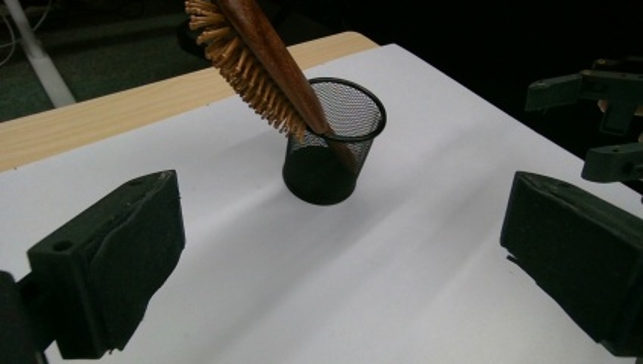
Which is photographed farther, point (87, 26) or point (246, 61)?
point (87, 26)

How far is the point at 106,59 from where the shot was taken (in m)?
1.42

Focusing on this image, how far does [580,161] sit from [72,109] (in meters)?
0.69

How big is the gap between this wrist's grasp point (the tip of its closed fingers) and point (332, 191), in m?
0.22

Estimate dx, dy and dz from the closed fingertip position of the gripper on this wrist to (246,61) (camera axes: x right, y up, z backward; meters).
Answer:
(-0.053, 0.071, -0.076)

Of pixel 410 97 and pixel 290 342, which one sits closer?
pixel 290 342

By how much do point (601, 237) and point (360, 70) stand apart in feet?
1.67

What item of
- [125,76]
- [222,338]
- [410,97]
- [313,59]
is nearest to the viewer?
[222,338]

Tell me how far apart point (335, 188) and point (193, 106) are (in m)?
0.23

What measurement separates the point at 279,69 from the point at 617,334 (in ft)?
0.59

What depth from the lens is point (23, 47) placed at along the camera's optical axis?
1.24 metres

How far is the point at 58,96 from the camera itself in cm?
118.8

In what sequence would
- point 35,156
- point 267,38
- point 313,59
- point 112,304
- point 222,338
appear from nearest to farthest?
point 112,304, point 267,38, point 222,338, point 35,156, point 313,59

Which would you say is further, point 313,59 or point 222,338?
point 313,59

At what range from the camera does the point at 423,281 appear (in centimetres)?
31.2

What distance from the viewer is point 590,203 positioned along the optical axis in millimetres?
71

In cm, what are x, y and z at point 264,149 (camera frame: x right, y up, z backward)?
(-6.6, 3.8, -38.4)

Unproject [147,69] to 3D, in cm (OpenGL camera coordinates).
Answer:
(-76.3, 49.7, -143.9)

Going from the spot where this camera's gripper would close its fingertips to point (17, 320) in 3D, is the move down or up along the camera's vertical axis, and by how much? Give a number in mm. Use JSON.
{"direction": "down", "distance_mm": 18}

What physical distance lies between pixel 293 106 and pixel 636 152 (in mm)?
212

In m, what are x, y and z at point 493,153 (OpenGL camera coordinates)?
(0.243, 0.040, -0.463)

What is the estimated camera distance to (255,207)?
0.33 m

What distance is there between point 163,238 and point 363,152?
0.795 feet

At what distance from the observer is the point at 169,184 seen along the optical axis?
0.08 m

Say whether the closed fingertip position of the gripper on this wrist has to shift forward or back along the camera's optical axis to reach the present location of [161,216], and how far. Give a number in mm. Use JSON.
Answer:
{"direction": "back", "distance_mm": 33}

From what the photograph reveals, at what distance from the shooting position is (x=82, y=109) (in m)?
0.40

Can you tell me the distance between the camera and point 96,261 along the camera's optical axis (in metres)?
0.06
